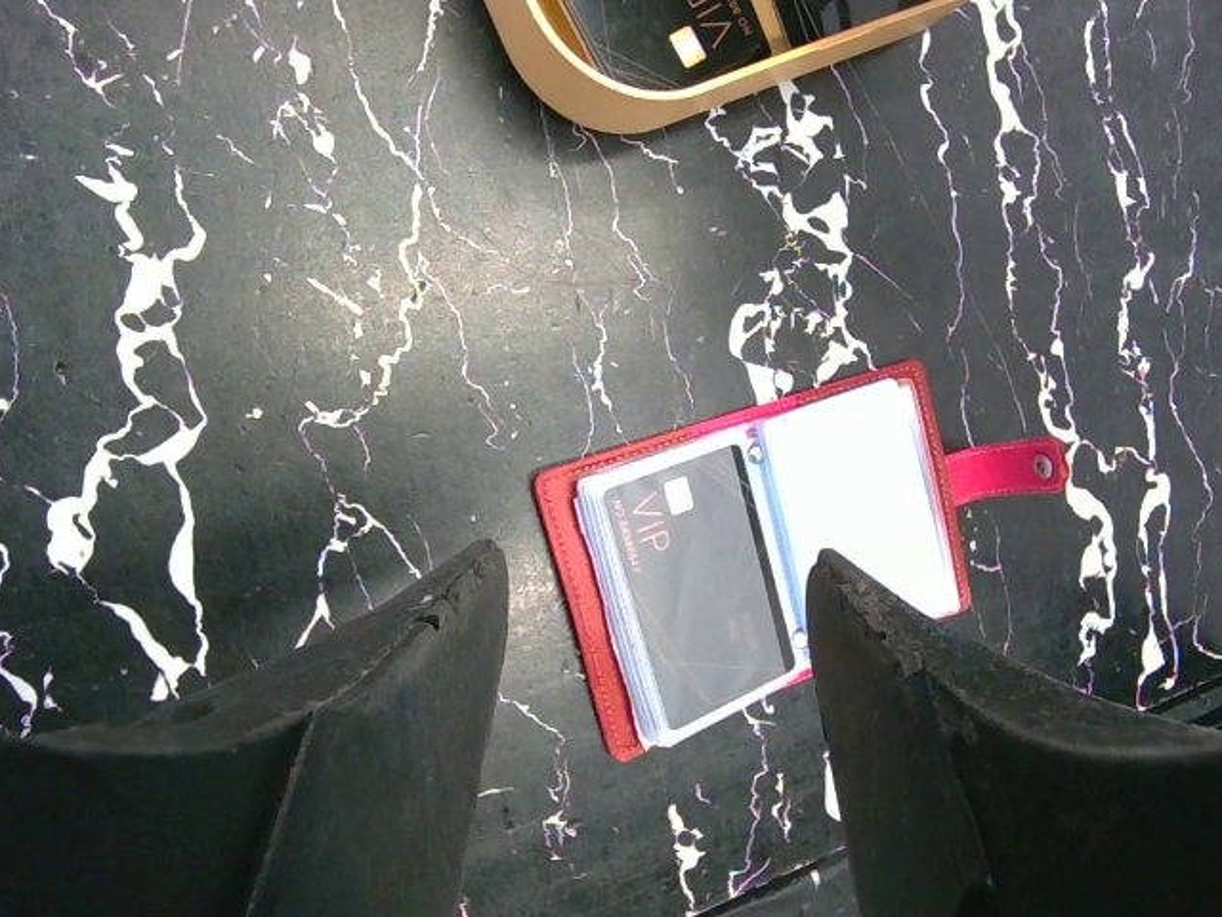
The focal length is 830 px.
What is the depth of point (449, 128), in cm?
25.5
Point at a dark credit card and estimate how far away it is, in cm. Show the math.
Pixel: (684, 520)
Opposite edges: (669, 469), (735, 698)
Size in the image = √((735 - 669)² + (698 - 469)²) = 238 px
Physical size ≈ 8.4 cm
Depth = focal length · physical size / size in the image = 830 · 8.4 / 238 = 29.3 cm
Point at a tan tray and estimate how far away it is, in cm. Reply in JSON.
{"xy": [594, 100], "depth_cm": 24.1}
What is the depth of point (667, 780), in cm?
29.6
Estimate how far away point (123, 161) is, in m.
0.224
